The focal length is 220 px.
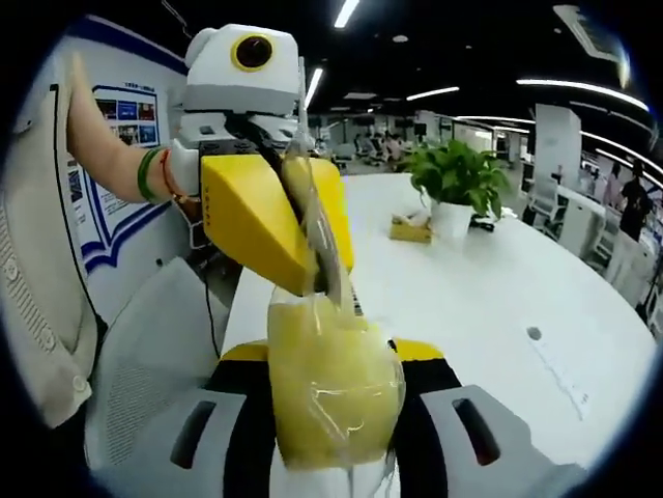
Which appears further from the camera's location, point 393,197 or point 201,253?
point 201,253

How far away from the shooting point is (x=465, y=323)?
1.144 feet

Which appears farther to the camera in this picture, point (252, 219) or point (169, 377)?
point (169, 377)

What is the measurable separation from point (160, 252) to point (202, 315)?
179.0cm

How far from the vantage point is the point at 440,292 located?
44.0 centimetres

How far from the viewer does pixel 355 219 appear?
0.86 meters

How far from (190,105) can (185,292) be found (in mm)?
354

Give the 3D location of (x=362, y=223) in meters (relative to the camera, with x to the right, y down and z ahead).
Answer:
(0.108, -0.082, 0.810)

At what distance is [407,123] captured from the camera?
4.79 m

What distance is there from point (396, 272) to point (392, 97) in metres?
5.71

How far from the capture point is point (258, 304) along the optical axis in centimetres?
44.8

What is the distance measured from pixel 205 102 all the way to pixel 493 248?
0.78 meters

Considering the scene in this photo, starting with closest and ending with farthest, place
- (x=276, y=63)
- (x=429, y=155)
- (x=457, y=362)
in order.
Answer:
(x=276, y=63), (x=457, y=362), (x=429, y=155)

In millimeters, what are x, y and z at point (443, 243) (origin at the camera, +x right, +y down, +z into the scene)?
(351, -7, 633)

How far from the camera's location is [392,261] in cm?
56.5

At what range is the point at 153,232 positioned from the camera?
1469 mm

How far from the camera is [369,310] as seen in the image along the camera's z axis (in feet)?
1.37
